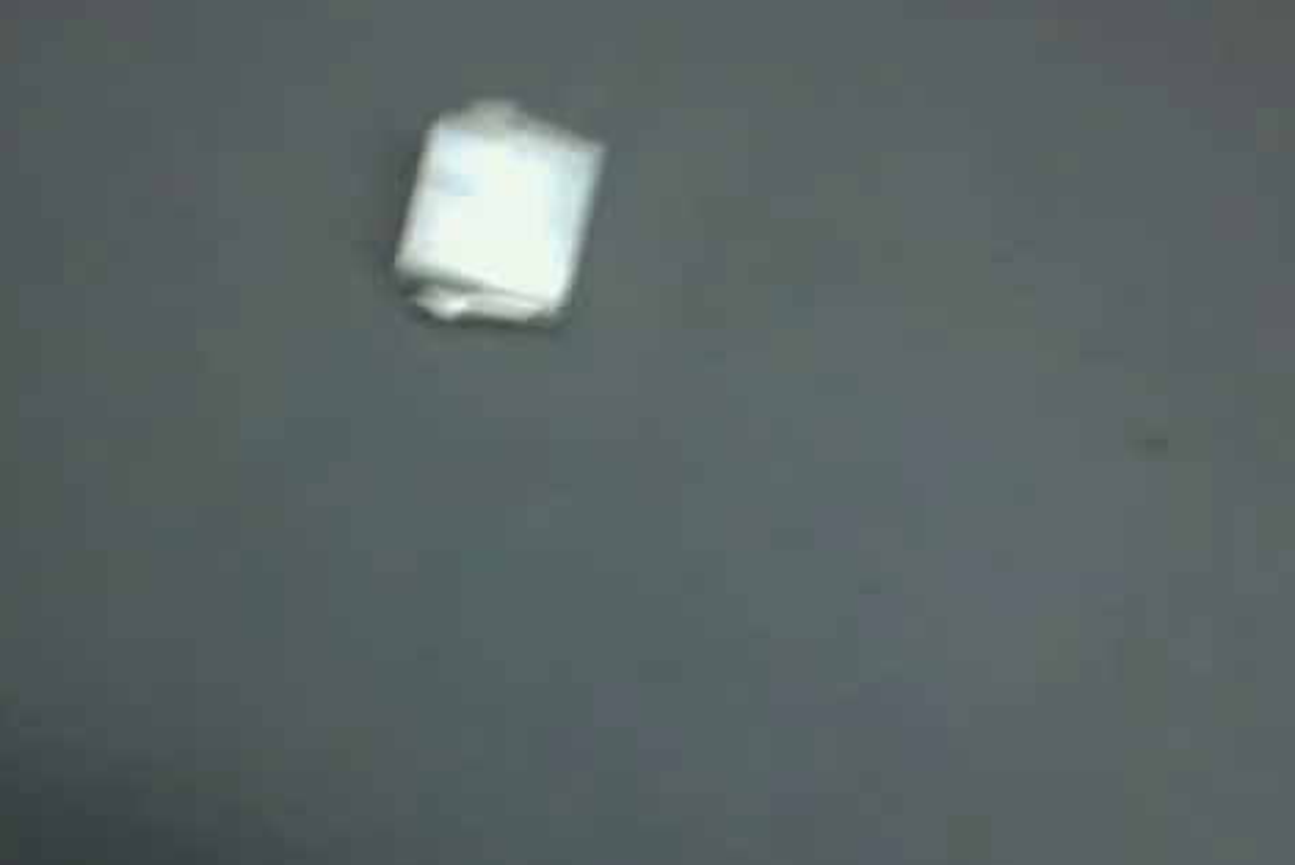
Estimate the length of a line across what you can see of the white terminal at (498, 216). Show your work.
True size ≈ 2.6 cm
Opposite edges: (408, 194), (582, 237)
Size in the image = sqrt((582 - 408)^2 + (237 - 194)^2) = 179 px
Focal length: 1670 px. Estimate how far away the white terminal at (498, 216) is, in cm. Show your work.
Depth = focal length * true size / size in the image = 1670 * 2.6 / 179 = 24.3 cm
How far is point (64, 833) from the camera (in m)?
0.237
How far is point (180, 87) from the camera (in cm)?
25.0
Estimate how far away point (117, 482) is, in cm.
24.3
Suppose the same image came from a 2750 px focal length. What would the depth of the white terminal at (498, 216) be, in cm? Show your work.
Depth = focal length * true size / size in the image = 2750 * 2.6 / 179 = 39.9 cm
